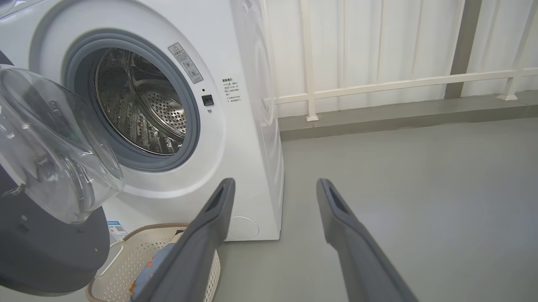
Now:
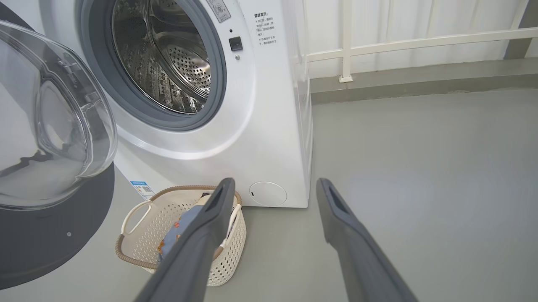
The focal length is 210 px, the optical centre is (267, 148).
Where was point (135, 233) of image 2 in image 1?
[106, 275]
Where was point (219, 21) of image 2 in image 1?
[193, 82]
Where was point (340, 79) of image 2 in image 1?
[307, 119]
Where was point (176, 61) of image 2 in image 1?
[155, 105]
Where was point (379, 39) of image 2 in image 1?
[339, 84]
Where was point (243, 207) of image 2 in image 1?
hidden
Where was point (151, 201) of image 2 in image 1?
[124, 241]
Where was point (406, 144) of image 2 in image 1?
[365, 176]
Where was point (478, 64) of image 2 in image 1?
[423, 104]
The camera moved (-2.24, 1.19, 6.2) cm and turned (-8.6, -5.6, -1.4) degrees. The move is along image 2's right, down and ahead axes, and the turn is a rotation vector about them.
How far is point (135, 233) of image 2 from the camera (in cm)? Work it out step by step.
In image 1: (106, 275)
Lens distortion: small
With the camera's turn undone = (106, 275) rotated by (8.6, 5.6, 1.4) degrees = (144, 226)
Disparity in x = 144 - 135 = 9 px, too small to triangulate
Depth ~ 50.7 cm
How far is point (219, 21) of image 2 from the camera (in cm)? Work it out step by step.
In image 1: (193, 82)
Lens distortion: small
With the camera's turn undone = (193, 82) rotated by (8.6, 5.6, 1.4) degrees = (214, 46)
Disparity in y = 46 - 21 = 25 px
Pixels from centre = 46 - 148 = -102 px
Depth = (focal length * move down - pixels from centre * move ahead) / disparity = (210 * 1.19 - (-102) * 6.2) / 25 = (249.9 - (-632.4)) / 25 = 882.3 / 25 = 35.3 cm
